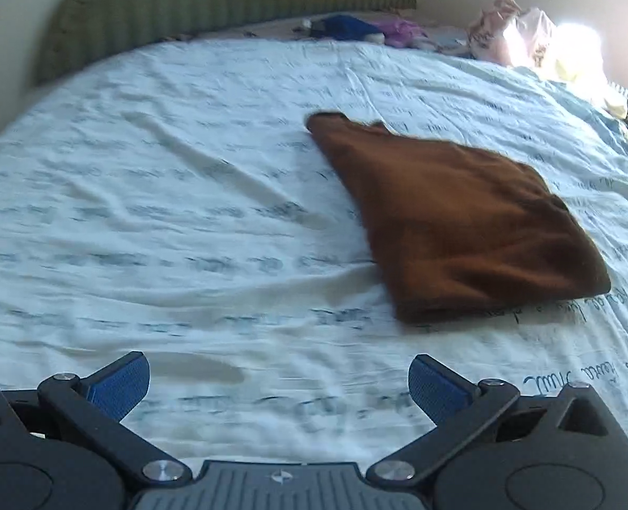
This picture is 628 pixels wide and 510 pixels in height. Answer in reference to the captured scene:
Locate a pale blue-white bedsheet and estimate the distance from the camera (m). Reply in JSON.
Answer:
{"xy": [159, 206], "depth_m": 0.349}

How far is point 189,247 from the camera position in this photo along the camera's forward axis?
1.020ft

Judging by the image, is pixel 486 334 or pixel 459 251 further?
pixel 459 251

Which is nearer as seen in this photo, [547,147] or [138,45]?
[547,147]

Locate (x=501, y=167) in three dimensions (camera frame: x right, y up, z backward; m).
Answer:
(0.204, 0.094, -0.385)

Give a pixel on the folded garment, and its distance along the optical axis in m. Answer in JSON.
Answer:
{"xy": [460, 222], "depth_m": 0.303}

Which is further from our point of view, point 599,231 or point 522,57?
point 522,57

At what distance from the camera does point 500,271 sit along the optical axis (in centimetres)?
27.3

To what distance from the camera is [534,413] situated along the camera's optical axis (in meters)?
0.080

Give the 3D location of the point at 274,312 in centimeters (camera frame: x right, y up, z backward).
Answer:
(-2.7, -3.9, -26.6)

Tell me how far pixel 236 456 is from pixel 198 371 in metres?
0.061

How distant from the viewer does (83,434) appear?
63 millimetres

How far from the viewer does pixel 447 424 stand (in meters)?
0.076

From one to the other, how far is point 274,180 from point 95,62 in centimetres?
93.6

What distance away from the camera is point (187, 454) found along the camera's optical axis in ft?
0.609

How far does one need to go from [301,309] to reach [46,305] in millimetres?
198

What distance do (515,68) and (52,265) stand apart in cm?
103.8

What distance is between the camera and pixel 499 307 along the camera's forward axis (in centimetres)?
26.9

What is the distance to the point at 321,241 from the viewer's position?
12.97 inches
